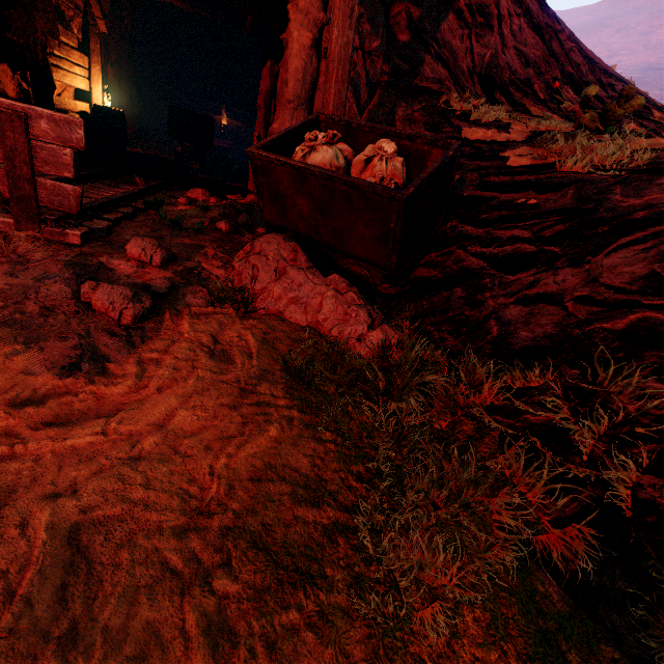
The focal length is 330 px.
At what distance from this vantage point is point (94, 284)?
89.6 inches

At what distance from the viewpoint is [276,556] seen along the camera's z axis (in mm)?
1288

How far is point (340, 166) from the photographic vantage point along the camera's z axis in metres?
2.78

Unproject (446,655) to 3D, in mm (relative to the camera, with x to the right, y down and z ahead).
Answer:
(408, 1149, 1181)

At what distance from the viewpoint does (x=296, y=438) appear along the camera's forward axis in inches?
67.2

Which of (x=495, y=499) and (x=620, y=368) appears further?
(x=620, y=368)

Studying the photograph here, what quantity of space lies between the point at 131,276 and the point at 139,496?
1.83m

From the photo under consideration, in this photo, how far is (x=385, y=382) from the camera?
7.45ft

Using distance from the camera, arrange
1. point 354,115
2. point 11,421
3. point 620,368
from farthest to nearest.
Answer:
point 354,115
point 620,368
point 11,421

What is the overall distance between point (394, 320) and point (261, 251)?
1284mm

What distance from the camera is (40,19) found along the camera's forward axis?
229 inches

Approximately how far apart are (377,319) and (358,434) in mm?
1065

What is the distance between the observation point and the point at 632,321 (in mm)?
1909

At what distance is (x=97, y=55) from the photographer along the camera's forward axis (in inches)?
323

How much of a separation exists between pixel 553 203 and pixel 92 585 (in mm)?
3751

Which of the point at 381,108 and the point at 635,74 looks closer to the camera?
the point at 381,108

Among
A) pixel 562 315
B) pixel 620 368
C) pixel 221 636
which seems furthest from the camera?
pixel 562 315

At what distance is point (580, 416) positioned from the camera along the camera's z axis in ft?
5.33

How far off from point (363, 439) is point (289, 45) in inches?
202

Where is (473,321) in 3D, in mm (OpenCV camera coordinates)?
(1039, -80, 2436)

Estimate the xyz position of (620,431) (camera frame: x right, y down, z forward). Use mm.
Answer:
(1429, 490, 1642)

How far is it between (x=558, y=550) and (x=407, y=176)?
2976 mm

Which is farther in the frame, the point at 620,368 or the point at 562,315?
the point at 562,315
